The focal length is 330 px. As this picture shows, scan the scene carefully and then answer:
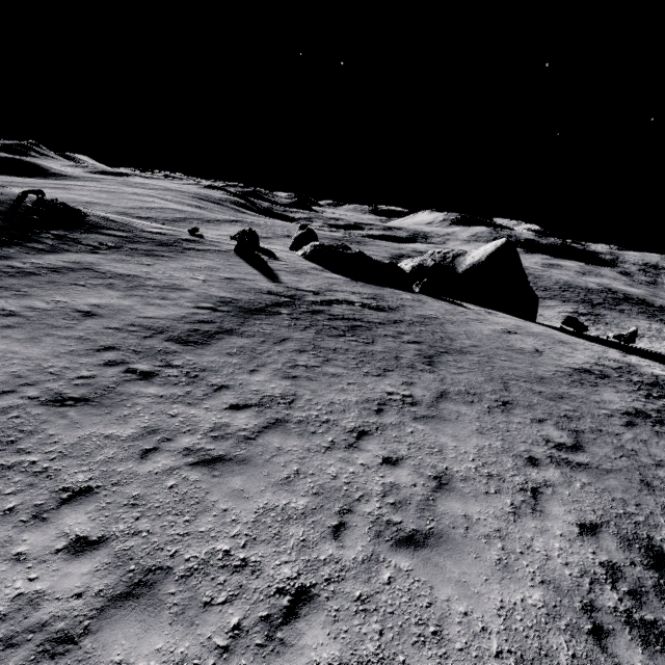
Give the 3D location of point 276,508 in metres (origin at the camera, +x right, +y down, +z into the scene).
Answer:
(-1.02, 3.23, 6.09)

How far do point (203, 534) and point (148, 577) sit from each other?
2.91 ft

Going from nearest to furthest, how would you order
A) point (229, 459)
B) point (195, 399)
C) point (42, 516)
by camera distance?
point (42, 516) → point (229, 459) → point (195, 399)

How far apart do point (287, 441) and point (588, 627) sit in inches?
236

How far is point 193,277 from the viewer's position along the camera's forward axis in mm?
18188

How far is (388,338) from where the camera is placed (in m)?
15.1

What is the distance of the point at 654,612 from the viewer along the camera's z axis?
17.8 ft

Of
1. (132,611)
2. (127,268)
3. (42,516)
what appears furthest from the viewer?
(127,268)

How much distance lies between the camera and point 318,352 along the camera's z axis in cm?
1257

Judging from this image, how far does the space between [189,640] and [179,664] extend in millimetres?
234

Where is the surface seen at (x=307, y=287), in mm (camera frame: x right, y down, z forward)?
(-1560, -2770, 20375)

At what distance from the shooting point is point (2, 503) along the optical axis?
535 cm

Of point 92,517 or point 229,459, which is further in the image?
point 229,459

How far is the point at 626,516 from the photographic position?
24.1ft

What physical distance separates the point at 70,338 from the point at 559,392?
17349 mm

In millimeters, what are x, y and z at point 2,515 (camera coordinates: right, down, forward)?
(-5131, 2853, 5172)

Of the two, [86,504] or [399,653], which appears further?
[86,504]

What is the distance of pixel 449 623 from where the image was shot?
4.79 metres

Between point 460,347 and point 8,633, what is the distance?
15.5 meters

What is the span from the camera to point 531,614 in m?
5.09

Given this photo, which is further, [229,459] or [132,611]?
[229,459]

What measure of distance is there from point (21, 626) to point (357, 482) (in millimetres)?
5235

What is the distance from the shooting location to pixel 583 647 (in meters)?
4.78
